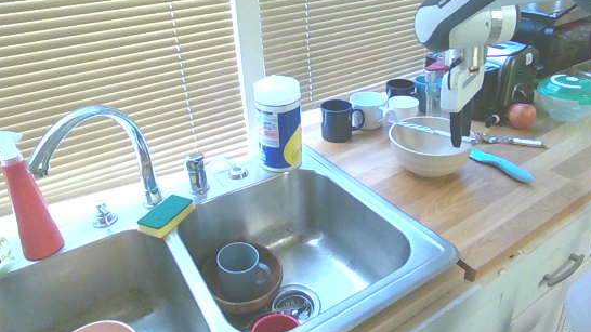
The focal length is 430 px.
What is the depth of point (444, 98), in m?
0.828
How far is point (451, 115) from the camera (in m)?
0.874
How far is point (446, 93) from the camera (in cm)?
82.4
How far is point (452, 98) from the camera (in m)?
0.819
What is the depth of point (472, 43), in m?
0.751
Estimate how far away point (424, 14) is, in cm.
74.1
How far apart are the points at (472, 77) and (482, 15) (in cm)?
20.3
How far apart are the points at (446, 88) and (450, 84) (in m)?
0.010
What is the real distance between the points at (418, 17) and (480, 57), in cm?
17.8
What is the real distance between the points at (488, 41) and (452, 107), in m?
0.141
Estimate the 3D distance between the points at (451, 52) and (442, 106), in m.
0.112
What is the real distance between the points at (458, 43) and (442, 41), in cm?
3.5
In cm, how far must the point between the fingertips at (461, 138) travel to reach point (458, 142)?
4.7
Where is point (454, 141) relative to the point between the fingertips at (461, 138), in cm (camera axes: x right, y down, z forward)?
-3.0, 0.2, -3.6
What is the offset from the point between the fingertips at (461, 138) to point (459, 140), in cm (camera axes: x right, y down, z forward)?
-2.2, -0.1, -4.5
